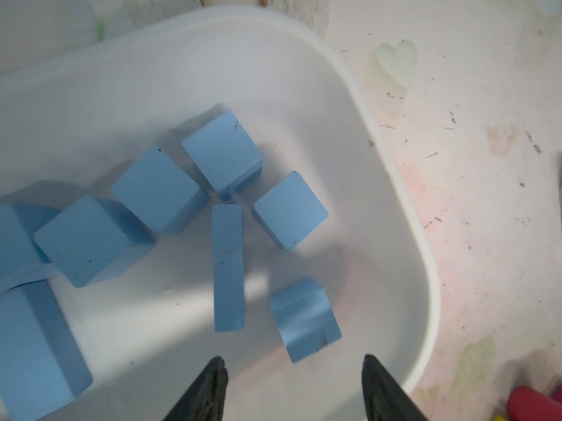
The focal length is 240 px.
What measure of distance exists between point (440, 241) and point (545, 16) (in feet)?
0.653

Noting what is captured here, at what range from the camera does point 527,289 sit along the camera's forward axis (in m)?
0.173

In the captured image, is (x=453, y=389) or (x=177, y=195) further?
(x=453, y=389)

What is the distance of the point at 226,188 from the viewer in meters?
0.125

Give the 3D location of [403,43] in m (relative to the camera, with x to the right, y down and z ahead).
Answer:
(0.090, -0.113, 0.174)

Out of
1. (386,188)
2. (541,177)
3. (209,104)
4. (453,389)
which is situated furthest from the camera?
(541,177)

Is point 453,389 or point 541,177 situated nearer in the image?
point 453,389

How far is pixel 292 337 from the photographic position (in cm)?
11.8

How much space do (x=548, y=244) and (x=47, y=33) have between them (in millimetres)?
368

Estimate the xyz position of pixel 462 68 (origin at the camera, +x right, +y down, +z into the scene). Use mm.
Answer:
(139, -101, 179)

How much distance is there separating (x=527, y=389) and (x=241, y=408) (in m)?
0.213

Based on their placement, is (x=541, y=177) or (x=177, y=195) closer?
(x=177, y=195)

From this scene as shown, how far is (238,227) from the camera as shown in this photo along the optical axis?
0.392ft

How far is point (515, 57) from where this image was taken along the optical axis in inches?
7.34

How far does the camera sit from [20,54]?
144 millimetres

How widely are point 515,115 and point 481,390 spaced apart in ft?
0.659

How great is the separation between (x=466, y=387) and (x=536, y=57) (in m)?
0.251

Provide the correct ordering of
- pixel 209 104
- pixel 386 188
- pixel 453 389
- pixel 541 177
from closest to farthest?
pixel 386 188 → pixel 209 104 → pixel 453 389 → pixel 541 177

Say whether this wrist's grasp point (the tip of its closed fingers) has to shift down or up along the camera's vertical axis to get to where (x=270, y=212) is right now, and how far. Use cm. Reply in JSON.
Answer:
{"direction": "up", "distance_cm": 5.5}

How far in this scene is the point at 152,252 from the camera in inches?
5.53

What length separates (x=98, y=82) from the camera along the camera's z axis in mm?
96

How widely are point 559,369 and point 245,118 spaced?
302 millimetres

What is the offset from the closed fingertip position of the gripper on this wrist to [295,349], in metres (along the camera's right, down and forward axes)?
(0.003, 0.011, 0.026)

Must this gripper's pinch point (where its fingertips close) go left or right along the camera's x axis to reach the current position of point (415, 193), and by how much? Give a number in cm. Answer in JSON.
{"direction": "right", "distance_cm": 9.3}

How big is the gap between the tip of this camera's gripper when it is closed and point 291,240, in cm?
5.1

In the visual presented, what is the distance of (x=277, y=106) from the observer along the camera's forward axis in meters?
0.144

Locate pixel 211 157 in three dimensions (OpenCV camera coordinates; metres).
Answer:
(-0.035, -0.024, 0.123)
